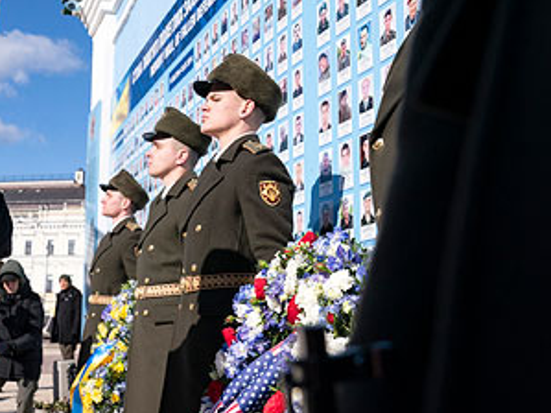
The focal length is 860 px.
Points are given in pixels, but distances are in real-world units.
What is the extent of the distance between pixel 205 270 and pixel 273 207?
1.52ft

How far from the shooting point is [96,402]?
4.69 meters

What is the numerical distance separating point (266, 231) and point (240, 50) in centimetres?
267

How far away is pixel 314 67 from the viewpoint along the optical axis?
4796 millimetres

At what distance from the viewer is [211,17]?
6.80 metres

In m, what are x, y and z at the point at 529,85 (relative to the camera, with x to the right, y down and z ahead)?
(0.16, -0.07, 0.54)

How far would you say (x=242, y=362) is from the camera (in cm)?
286

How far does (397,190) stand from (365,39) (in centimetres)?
370

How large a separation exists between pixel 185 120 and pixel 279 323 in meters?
2.73

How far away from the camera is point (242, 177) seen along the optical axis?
375 cm

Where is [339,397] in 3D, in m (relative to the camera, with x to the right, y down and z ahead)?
(0.05, 0.14, 0.63)

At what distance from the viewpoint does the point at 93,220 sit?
12352 mm

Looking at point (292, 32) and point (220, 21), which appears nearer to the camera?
point (292, 32)

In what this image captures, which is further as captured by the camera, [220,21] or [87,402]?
[220,21]

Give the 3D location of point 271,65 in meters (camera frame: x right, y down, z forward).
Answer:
(-0.03, -0.88, 5.40)

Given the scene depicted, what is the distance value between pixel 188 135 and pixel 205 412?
2347mm

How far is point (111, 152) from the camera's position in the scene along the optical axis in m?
11.0

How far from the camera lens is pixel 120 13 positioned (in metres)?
10.9

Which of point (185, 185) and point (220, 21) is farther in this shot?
point (220, 21)

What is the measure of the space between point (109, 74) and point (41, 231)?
67.1m

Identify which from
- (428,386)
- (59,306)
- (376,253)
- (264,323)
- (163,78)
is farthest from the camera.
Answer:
(59,306)

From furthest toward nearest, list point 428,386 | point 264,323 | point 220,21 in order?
point 220,21, point 264,323, point 428,386

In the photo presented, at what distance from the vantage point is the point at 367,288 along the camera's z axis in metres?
0.62
